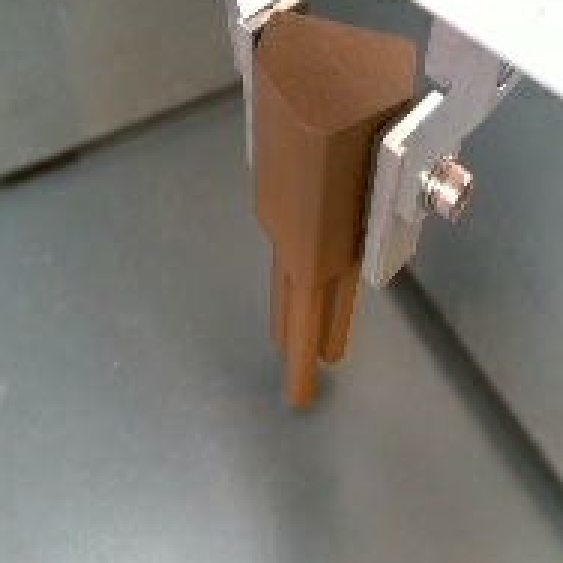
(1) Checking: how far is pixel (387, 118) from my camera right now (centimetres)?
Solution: 11.5 cm
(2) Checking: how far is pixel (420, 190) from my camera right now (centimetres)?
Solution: 11.3 cm
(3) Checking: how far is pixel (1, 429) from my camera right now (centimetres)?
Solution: 18.4 cm
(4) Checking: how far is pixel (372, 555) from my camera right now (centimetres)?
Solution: 16.9 cm
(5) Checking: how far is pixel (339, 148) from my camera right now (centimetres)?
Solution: 11.3 cm
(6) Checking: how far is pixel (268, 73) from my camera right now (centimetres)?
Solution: 12.0 cm
